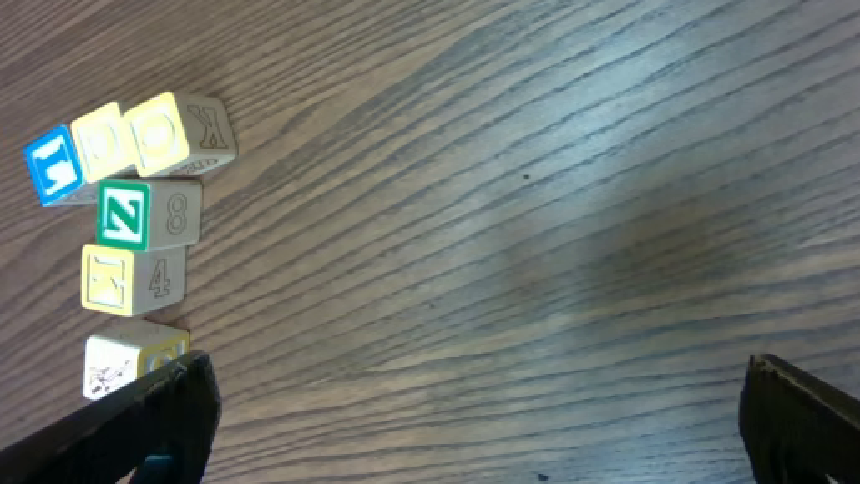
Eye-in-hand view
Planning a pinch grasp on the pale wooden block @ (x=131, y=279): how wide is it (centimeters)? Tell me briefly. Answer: A gripper closing on the pale wooden block @ (x=131, y=279) needs an opening of about 2.9 cm.
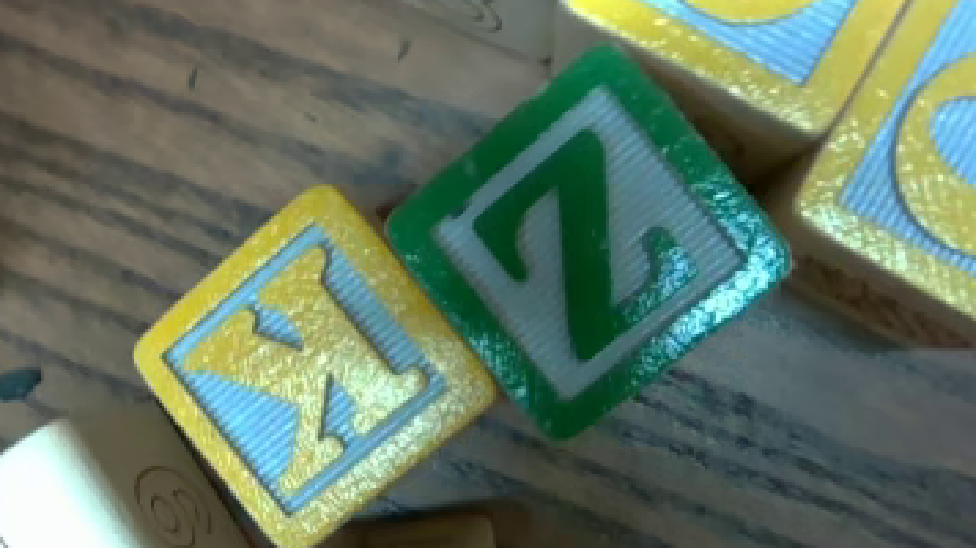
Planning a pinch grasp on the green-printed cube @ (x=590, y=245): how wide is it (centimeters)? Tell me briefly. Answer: A gripper closing on the green-printed cube @ (x=590, y=245) needs an opening of about 3.0 cm.
